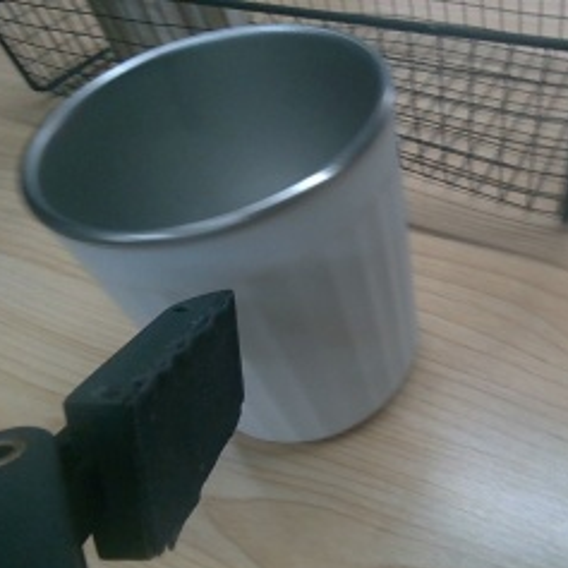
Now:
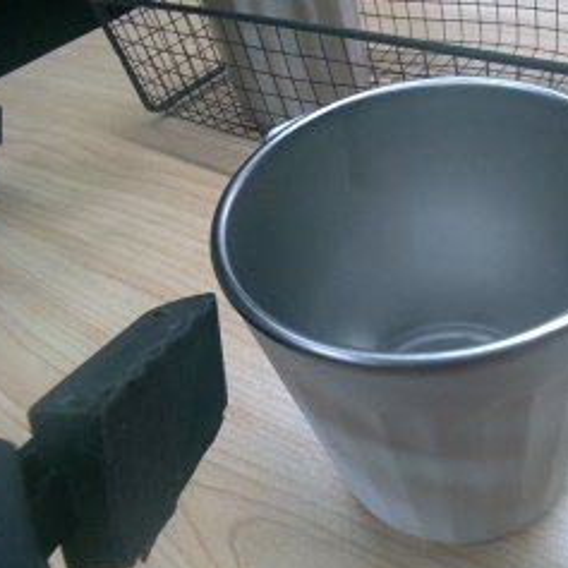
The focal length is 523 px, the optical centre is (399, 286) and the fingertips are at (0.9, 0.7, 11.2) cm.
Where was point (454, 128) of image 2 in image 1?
[266, 72]
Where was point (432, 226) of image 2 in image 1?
[249, 164]
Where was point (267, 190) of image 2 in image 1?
[92, 131]
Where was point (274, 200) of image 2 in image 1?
[102, 140]
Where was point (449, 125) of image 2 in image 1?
[262, 70]
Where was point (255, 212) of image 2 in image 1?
[79, 150]
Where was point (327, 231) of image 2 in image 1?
[167, 173]
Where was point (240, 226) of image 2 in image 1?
[61, 163]
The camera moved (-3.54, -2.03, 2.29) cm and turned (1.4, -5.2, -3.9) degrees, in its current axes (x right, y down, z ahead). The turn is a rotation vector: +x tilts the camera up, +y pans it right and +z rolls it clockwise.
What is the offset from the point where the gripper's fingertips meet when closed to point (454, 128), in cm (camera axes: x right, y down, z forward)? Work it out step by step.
Match in image 1: (266, 72)
Lens distortion: small
With the camera's turn undone = (266, 72) rotated by (-1.4, 5.2, 3.9) degrees = (330, 84)
Parallax in x = 330 - 454 = -124 px
Pixels from centre = 330 - 399 = -69 px
Depth = (focal length × move right - pixels from centre × move ahead) / parallax = (523 × (-3.54) - (-69) × 2.29) / (-124) = (-1851.42 - (-158.01)) / (-124) = -1693.41 / (-124) = 13.7 cm
Right of the camera = (x - centre x) × depth / focal length = (454 - 399) × 13.7 / 523 = 1.4 cm
Down from the camera = (y - centre y) × depth / focal length = (128 - 286) × 13.7 / 523 = -4.1 cm
Offset = (right, down, depth) - fingertips = (1.4, -4.1, 13.7) - (0.9, 0.7, 11.2) = (0.5, -4.8, 2.5) cm
Between the fingers? no
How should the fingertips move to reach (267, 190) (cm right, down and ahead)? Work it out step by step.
Match in image 1: (92, 131)
Lens distortion: small
With the camera's turn undone = (92, 131) rotated by (-1.4, 5.2, 3.9) degrees = (165, 134)
Parallax in x = 165 - 267 = -102 px
Pixels from centre = 165 - 399 = -234 px
Depth = (focal length × move right - pixels from centre × move ahead) / parallax = (523 × (-3.54) - (-234) × 2.29) / (-102) = (-1851.42 - (-535.86)) / (-102) = -1315.56 / (-102) = 12.9 cm
Right of the camera = (x - centre x) × depth / focal length = (267 - 399) × 12.9 / 523 = -3.3 cm
Down from the camera = (y - centre y) × depth / focal length = (190 - 286) × 12.9 / 523 = -2.4 cm
Offset = (right, down, depth) - fingertips = (-3.3, -2.4, 12.9) - (0.9, 0.7, 11.2) = (-4.2, -3.1, 1.7) cm
Between the fingers? no
